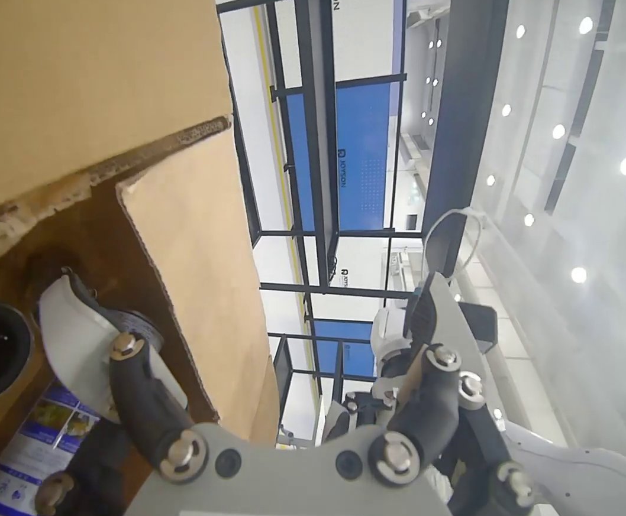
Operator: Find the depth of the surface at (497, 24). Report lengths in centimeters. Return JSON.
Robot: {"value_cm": 48.9}
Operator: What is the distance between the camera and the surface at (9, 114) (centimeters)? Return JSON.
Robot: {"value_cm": 5.9}
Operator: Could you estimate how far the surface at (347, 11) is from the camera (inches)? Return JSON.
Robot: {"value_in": 85.5}
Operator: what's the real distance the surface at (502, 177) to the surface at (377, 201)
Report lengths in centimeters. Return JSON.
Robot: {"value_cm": 341.2}
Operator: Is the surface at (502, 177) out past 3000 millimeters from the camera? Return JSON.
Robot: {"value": true}
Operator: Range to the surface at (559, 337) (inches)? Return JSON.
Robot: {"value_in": 181.6}
